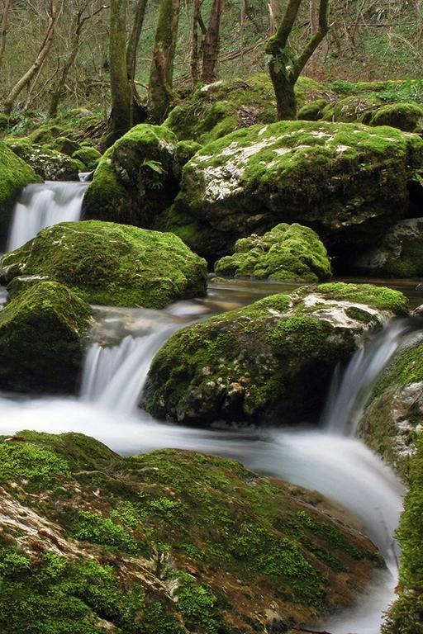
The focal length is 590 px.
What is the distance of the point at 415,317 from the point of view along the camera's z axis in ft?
19.3

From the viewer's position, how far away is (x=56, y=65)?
2586 cm

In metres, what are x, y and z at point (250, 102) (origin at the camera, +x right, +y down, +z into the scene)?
(0.99, -5.43, 15.05)

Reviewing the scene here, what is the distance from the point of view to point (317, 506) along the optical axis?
3660 mm

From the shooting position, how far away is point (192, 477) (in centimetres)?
297

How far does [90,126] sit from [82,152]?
171 inches

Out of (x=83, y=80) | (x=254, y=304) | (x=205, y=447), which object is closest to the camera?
(x=205, y=447)

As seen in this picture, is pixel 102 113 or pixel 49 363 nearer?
pixel 49 363

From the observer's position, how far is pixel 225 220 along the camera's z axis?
10.8 metres

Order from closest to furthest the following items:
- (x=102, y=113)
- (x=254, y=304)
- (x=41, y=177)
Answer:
(x=254, y=304) < (x=41, y=177) < (x=102, y=113)

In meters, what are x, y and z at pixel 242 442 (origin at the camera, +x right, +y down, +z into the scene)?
(0.25, 1.01, 4.81)

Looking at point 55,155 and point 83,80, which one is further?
point 83,80

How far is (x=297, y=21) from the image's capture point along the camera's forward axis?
2544 cm

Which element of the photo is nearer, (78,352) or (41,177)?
(78,352)

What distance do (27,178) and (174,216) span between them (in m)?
3.66

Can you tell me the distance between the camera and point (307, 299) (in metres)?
5.80

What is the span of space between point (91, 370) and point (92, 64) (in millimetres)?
27155

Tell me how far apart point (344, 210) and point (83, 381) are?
5.78 metres

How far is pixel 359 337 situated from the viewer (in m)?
5.31

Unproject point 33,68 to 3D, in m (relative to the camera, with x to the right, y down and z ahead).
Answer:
(-4.57, -6.40, 15.26)

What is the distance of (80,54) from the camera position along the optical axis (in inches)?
1103

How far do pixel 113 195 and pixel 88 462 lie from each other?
32.0 feet

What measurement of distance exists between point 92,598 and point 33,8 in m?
26.4
